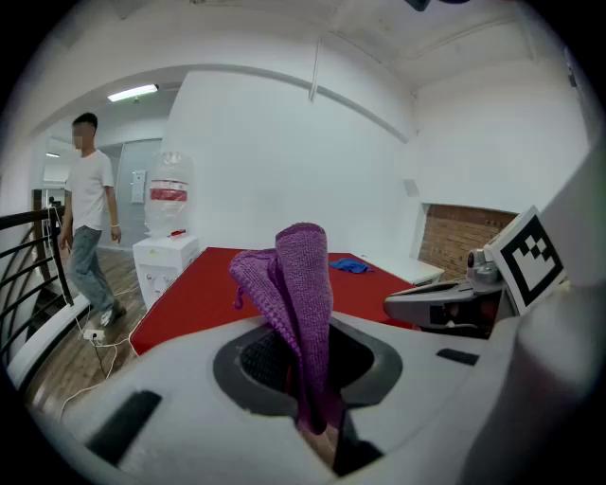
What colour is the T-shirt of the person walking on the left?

White.

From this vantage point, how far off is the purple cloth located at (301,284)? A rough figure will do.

around 8 cm

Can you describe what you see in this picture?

A gripper holds up a purple cloth in front of a red-topped table with a blue cloth on it, while a person walks past a water dispenser on the left and another gripper with a black-and-white marker tag is on the right.

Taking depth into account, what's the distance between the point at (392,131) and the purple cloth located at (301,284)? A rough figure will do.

around 197 cm

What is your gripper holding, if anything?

My gripper is holding a purple cloth.

